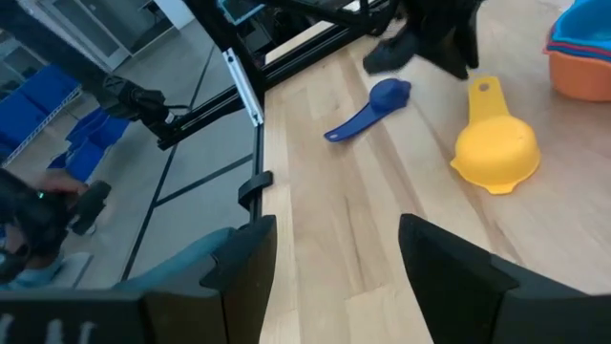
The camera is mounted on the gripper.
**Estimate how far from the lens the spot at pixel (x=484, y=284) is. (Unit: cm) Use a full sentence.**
The spot at pixel (x=484, y=284) appears at a camera distance of 6.2 centimeters.

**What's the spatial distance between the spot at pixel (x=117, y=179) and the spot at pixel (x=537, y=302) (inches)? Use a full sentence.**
A straight line from the spot at pixel (x=117, y=179) to the spot at pixel (x=537, y=302) would be 141.9 inches long.

